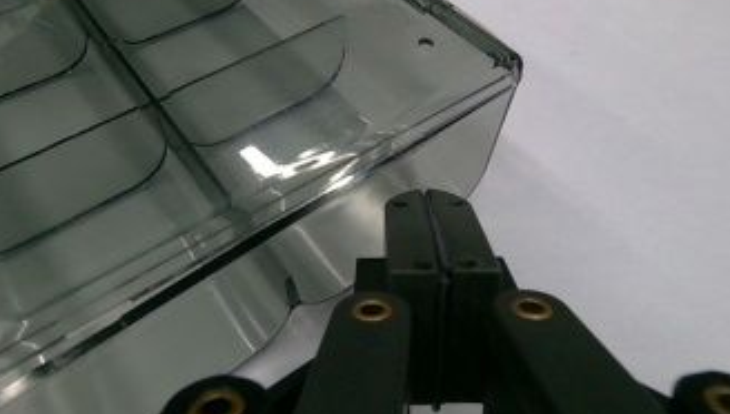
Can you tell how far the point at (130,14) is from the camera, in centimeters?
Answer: 18.2 cm
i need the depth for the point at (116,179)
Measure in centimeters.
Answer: 12.6 cm
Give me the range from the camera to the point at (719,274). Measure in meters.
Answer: 0.129 m
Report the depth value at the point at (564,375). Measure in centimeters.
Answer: 5.6 cm
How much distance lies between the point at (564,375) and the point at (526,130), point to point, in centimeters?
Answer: 11.5 cm
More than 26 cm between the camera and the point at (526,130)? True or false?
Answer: false
